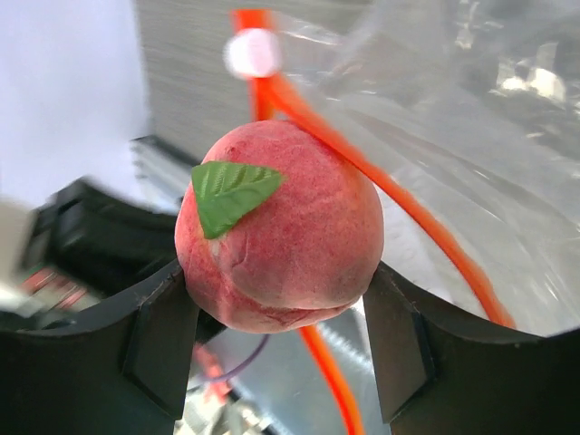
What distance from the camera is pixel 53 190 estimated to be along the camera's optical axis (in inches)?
23.37

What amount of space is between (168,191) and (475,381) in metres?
0.643

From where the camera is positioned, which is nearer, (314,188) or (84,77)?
(314,188)

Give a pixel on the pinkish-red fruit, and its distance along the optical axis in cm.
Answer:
(290, 236), 10.1 cm

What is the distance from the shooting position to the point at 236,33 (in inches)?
14.91

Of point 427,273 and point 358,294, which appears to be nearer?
point 358,294

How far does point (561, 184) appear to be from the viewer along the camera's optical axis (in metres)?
0.236

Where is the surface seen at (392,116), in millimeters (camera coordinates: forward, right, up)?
(298, 85, 85)

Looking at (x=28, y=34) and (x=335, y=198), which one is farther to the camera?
(x=28, y=34)

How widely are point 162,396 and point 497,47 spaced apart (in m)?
0.270

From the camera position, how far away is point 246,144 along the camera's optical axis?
109 mm

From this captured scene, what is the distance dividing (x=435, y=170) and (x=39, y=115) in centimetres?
56.2

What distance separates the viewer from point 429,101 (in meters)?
0.273

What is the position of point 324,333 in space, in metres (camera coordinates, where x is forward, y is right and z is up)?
(0.484, 0.046, -0.158)

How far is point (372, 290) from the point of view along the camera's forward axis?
0.416 ft

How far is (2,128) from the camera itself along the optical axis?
50.0 cm

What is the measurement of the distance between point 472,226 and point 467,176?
4.3 centimetres

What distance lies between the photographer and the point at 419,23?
0.841 ft
